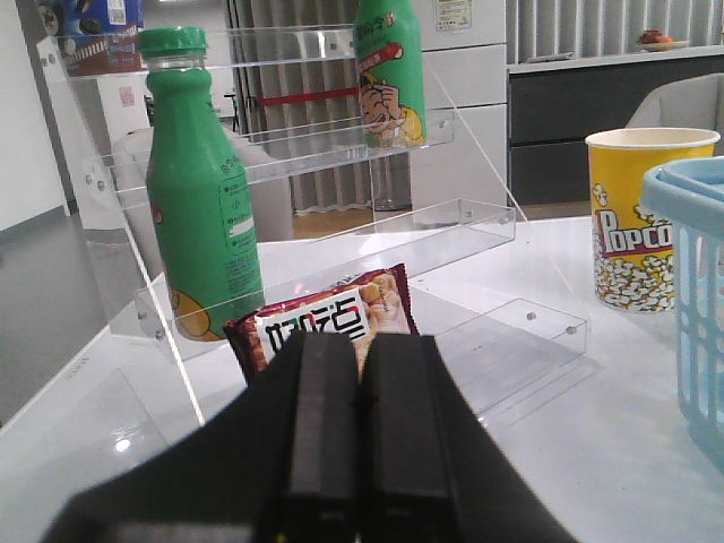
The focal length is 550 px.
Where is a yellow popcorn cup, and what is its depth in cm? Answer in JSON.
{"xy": [631, 238], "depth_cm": 55.8}
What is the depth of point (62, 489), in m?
0.408
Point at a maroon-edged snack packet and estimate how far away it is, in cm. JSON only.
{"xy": [365, 304], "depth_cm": 39.5}
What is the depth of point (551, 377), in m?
0.488
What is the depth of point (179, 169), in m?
0.354
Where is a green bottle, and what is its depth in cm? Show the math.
Position in the image: (197, 175)
Endpoints: (149, 191), (244, 173)
Size in pixels = sqrt((244 - 149)^2 + (191 - 173)^2) = 97 px
Actual size: about 6.2 cm
Distance = focal length * actual size / size in pixels = 550 * 6.2 / 97 = 35.2 cm
